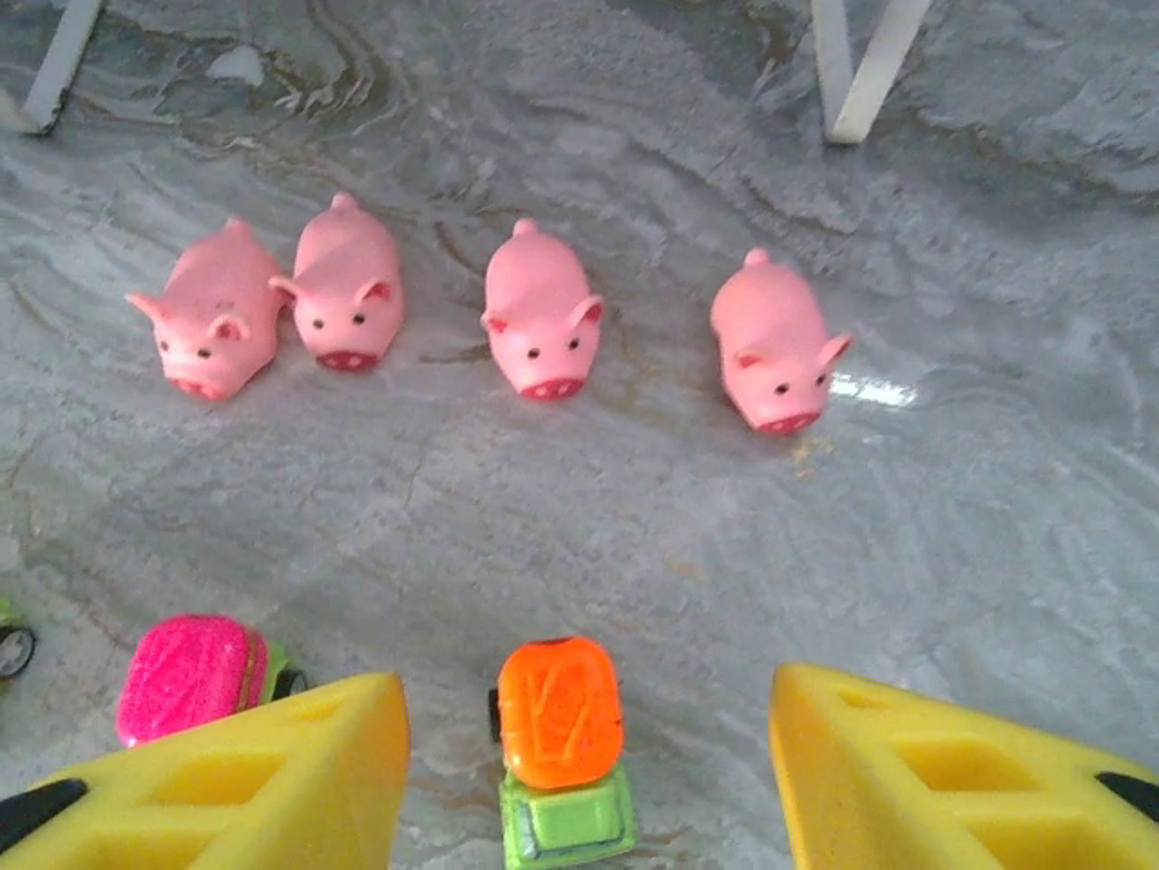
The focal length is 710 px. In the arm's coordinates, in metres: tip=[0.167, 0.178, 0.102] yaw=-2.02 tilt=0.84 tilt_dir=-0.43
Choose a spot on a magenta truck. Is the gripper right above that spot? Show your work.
Magenta truck: at (191, 675)
Where the gripper would land: (598, 715)
Offset right in the picture ≈ -0.086 m
Offset up in the picture ≈ 0.008 m
Picture right, in the arm's axes = (cos(yaw), sin(yaw)) = (cos(-2.02), sin(-2.02)) = (-0.434, -0.901)
Picture up, in the arm's axes = (-sin(yaw), cos(yaw)) = (0.901, -0.434)
Move = offset right × picture right + offset up × picture up = -0.086 × (-0.434, -0.901) + 0.008 × (0.901, -0.434) = (0.045, 0.074) m
Goal = tip + move = (0.167, 0.178) + (0.045, 0.074) = (0.212, 0.252) m
Length of the move = √(0.045² + 0.074²) = 0.087 m
Lined up (within 0.02 m)? 0.087 ≥ 0.02, so no
